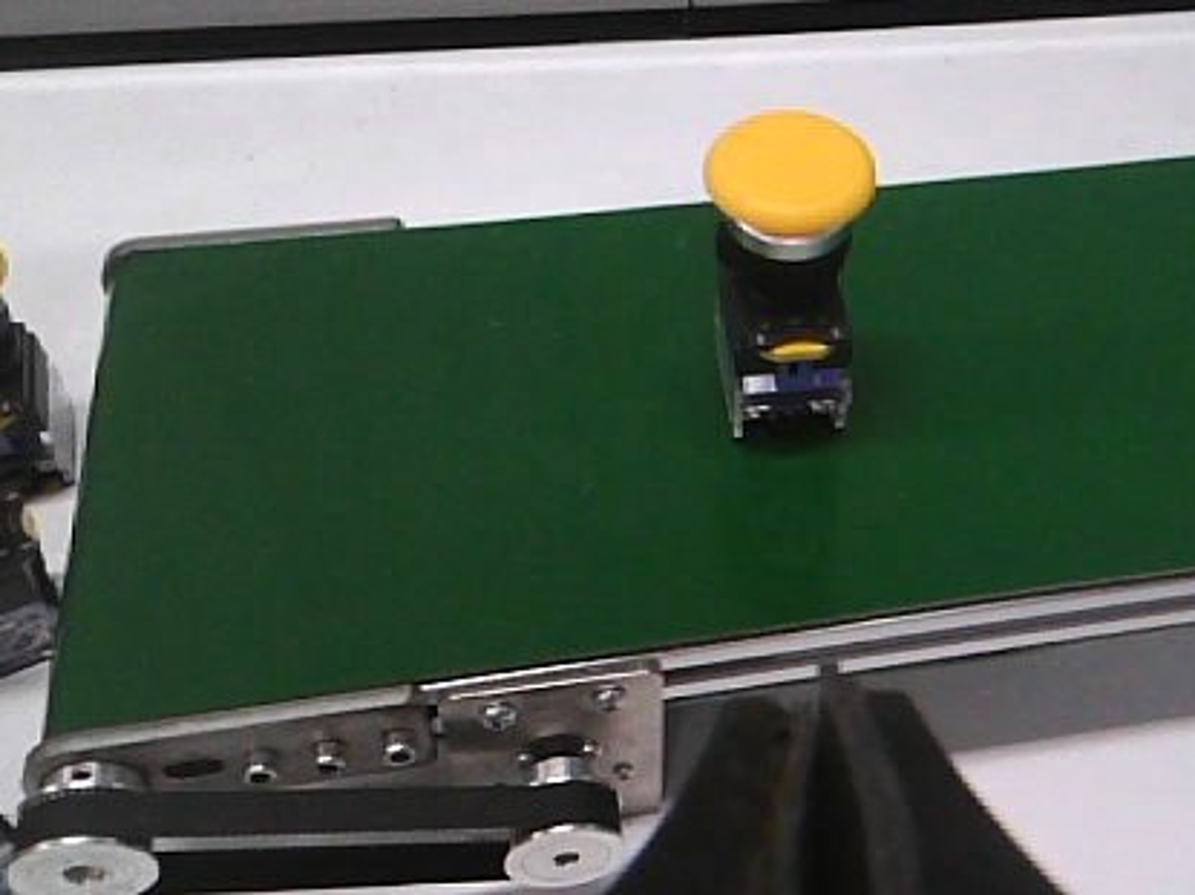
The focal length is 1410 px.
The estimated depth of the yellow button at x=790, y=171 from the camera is 30 cm.
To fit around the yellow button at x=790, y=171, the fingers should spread 4 cm.
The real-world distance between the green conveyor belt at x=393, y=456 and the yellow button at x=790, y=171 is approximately 12 cm.
